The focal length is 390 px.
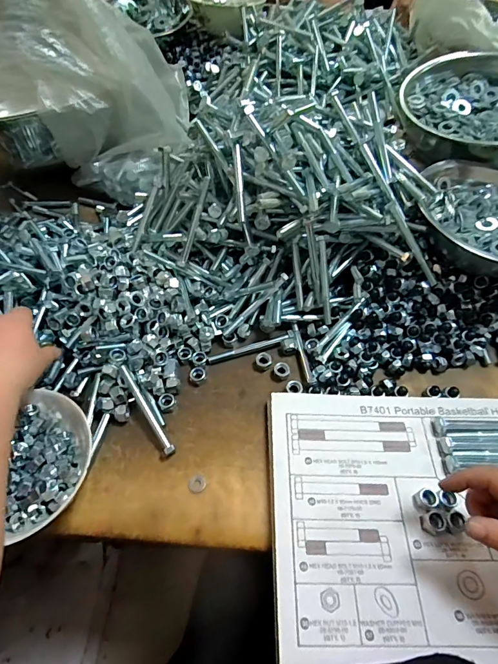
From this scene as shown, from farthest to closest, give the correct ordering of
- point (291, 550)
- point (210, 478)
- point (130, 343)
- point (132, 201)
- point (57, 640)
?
point (57, 640)
point (132, 201)
point (130, 343)
point (210, 478)
point (291, 550)

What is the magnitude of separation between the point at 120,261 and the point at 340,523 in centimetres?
36.6

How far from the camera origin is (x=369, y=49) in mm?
641

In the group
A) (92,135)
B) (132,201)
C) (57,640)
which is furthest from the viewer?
(57,640)

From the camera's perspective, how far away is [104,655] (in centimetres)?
86.5

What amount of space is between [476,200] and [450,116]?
155mm

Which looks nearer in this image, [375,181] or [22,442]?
[22,442]

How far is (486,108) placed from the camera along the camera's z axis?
1.859ft

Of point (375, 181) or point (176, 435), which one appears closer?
point (176, 435)

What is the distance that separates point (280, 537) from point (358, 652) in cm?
9.6

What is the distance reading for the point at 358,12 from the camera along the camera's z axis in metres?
0.681

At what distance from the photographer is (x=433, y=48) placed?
0.652 metres

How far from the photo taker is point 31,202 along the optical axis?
61.0 centimetres

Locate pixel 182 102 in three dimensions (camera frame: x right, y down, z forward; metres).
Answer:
(-0.115, -0.399, 0.676)

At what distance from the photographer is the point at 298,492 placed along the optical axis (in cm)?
36.0

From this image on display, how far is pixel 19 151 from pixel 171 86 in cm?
26.1

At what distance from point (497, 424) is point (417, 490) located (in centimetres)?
11.7

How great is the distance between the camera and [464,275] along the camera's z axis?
463 millimetres

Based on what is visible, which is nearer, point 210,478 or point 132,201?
point 210,478

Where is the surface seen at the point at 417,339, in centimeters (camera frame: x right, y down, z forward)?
(19.4, 0.9, 44.9)

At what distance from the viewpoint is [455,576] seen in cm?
32.7

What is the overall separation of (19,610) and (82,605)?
0.435 feet

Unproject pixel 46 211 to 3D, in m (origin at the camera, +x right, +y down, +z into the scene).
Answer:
(-0.316, -0.188, 0.607)
